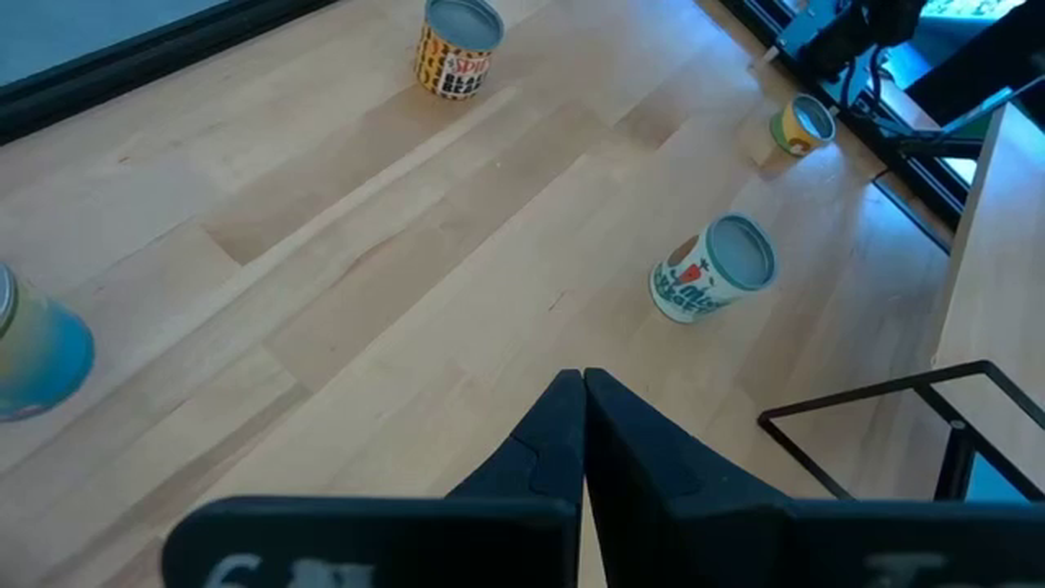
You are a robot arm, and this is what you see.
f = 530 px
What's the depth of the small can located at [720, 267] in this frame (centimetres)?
About 39.9 centimetres.

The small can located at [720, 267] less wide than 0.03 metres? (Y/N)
N.

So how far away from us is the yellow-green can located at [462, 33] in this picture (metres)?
About 0.418 metres.

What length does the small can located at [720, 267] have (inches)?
About 4.0 inches.

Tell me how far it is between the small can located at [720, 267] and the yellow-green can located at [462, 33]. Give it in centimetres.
About 27.2 centimetres.

